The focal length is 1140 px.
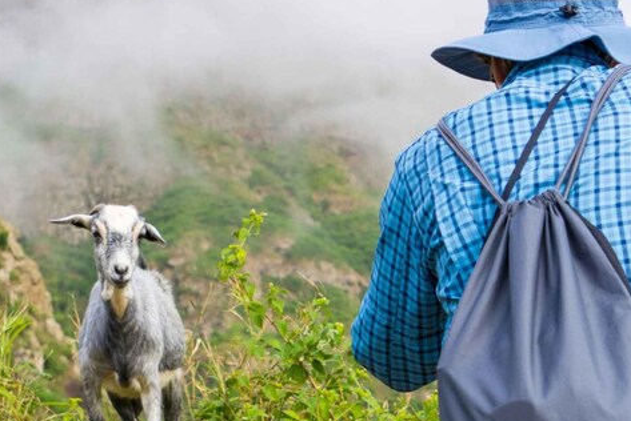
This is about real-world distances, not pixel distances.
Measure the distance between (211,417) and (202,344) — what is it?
0.89m

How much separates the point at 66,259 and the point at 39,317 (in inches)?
1238

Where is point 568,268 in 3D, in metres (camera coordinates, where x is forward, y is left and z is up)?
(2.13, -0.47, -0.11)

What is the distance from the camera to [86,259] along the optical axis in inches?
2976

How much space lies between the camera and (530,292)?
2.11 meters

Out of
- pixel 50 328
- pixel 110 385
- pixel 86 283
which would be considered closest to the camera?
pixel 110 385

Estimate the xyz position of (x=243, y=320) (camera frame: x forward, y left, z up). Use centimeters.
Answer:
(613, 39, -59)

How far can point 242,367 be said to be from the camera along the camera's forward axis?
6304mm

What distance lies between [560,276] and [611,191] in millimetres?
269

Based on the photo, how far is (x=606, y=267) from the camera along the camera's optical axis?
7.06 feet

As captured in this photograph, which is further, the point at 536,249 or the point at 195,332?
the point at 195,332

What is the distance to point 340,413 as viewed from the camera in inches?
219

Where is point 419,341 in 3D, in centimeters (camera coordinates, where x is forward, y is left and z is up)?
(269, -25, -31)

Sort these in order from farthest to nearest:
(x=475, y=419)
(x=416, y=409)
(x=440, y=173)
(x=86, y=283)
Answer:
1. (x=86, y=283)
2. (x=416, y=409)
3. (x=440, y=173)
4. (x=475, y=419)

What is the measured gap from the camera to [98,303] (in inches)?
284

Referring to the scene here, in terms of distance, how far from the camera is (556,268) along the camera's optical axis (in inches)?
84.4

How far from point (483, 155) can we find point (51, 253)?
79303mm

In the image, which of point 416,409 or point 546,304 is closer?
point 546,304

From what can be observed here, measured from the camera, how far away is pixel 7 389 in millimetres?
6215

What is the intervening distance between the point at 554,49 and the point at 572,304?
0.65 meters

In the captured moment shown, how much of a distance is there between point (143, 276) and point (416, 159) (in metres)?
5.28

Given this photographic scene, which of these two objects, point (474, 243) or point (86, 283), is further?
point (86, 283)

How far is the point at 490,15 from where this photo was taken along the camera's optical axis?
2.67 metres
